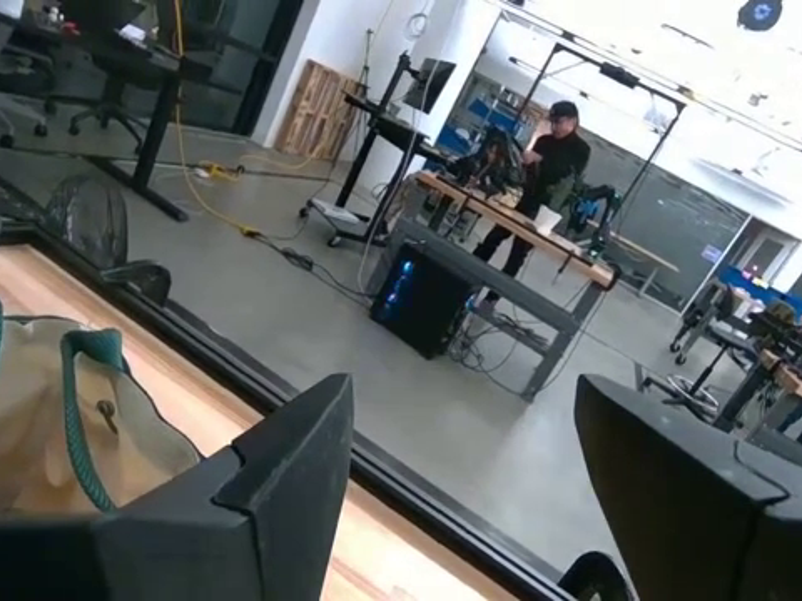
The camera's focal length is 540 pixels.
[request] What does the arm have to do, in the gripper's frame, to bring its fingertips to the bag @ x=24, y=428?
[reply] left 0.223 m / down 0.108 m / forward 0.146 m
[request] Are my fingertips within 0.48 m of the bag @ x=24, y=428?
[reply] yes
